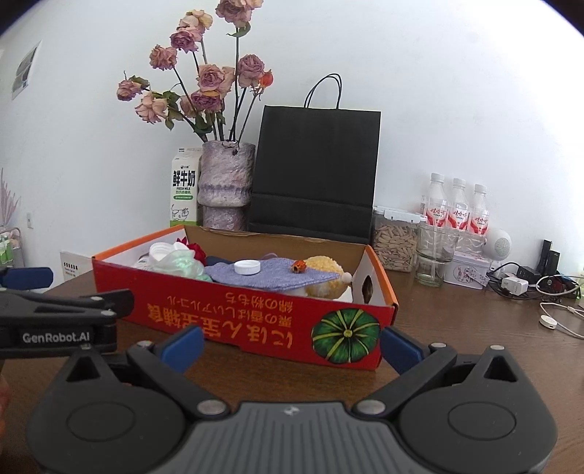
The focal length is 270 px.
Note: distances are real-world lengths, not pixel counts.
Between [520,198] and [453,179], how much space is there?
0.23 meters

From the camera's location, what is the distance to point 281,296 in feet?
0.72

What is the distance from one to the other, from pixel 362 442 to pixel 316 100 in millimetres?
676

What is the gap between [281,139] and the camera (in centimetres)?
52.3

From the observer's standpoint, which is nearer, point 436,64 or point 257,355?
point 257,355

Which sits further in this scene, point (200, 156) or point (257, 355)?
point (200, 156)

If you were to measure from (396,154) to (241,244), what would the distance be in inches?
16.61

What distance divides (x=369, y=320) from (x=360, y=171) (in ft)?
1.21

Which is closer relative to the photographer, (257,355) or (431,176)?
(257,355)

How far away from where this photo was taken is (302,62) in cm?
54.7

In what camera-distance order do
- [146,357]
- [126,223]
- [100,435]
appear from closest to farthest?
[100,435]
[146,357]
[126,223]

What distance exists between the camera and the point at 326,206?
535 millimetres

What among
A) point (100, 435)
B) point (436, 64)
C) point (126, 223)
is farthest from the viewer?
point (126, 223)

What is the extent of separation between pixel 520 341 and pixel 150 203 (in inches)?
37.20

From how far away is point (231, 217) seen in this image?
59.8cm

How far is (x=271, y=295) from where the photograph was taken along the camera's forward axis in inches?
8.73

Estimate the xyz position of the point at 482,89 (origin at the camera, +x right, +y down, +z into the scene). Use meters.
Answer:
(0.495, -0.455, 0.466)

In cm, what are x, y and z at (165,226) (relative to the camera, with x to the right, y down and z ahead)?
(-38.2, -11.3, 75.1)

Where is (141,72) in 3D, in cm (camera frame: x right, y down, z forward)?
(-49.7, -63.2, 62.1)

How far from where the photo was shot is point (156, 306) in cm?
24.7

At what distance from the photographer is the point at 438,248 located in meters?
0.47

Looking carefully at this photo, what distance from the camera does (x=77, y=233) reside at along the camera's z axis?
2.795 feet

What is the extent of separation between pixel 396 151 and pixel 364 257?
0.33 meters
